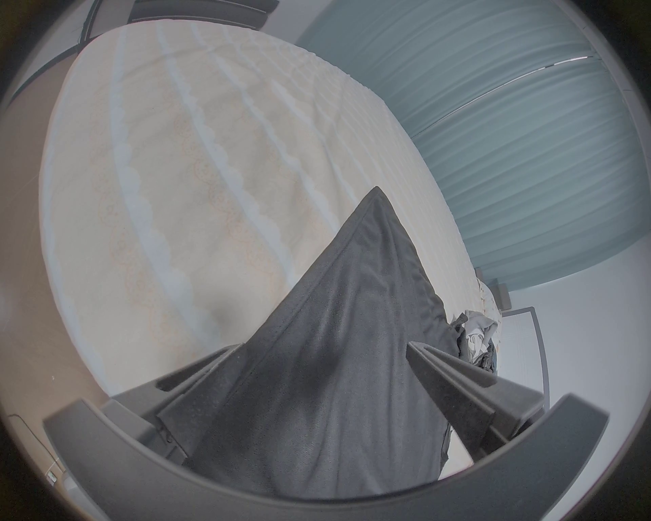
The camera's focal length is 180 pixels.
Okay, the spot at pixel column 439, row 134 versus the spot at pixel column 365, row 240: which one's closer to the camera? Answer: spot at pixel column 365, row 240
What's the front-to-back distance from the spot at pixel column 300, row 185 to the spot at pixel column 336, row 178, relative to the camera, in millimeters? Number only. Answer: 46
Can you estimate how far the spot at pixel column 336, row 178 is from the spot at pixel column 300, row 185, in millimeters? Number only. Answer: 68
What is the distance between the spot at pixel column 192, row 342 and the spot at pixel column 439, row 134, measured point to point, in millimeters? Number only. Answer: 1713
What is the distance between the camera and the spot at pixel column 336, row 200, in millimeters? Number only. Answer: 205
